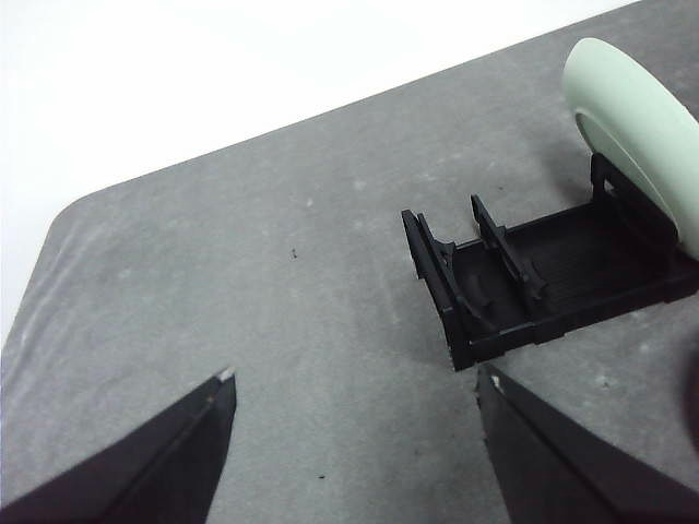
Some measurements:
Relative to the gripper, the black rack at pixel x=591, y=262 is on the right.
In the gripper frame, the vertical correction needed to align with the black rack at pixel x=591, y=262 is 7.9 centimeters down.
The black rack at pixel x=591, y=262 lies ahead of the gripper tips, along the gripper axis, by 29.7 centimeters.
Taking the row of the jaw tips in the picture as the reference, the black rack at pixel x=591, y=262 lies above it.
